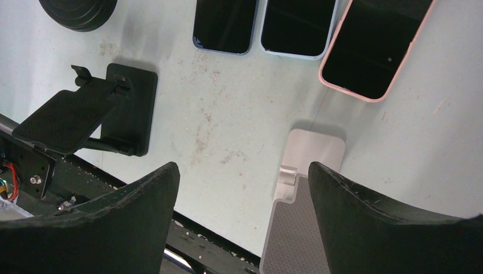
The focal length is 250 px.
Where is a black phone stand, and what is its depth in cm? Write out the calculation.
Pixel: (111, 102)
Opposite edges: (84, 147), (86, 68)
Apparent span = √((86 − 84)² + (147 − 68)²) = 79 px
Physical span ≈ 8.7 cm
Distance = focal length × physical span / apparent span = 250 × 8.7 / 79 = 27.5 cm
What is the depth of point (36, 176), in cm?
36.9
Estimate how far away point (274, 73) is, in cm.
28.5
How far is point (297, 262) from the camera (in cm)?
19.9
